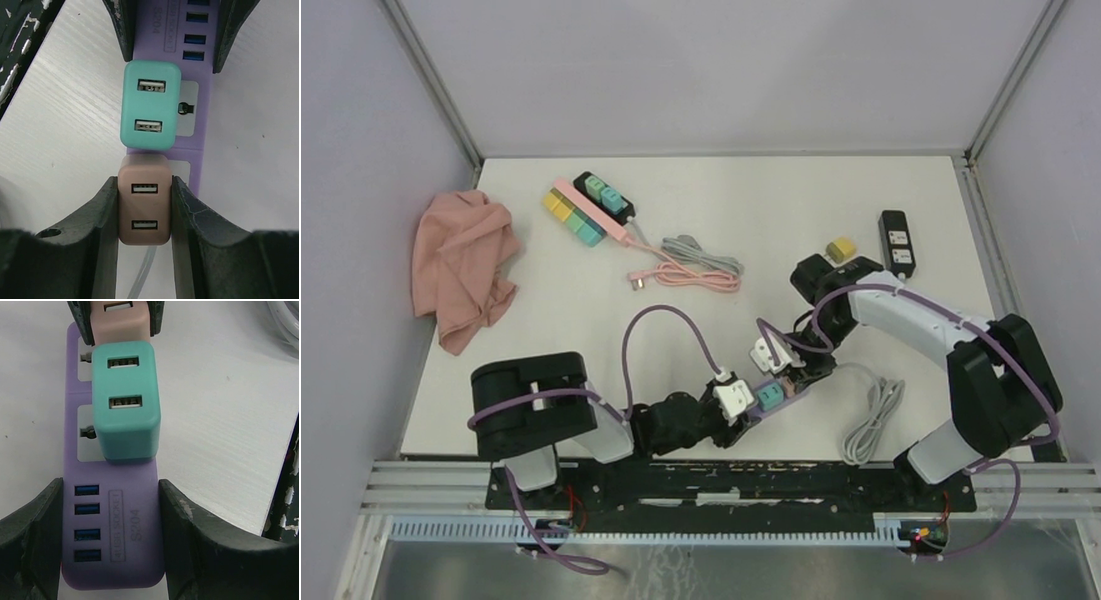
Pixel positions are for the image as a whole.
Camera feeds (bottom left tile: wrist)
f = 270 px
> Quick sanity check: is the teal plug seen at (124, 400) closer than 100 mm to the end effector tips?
Yes.
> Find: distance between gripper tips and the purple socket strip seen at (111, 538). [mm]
32 mm.
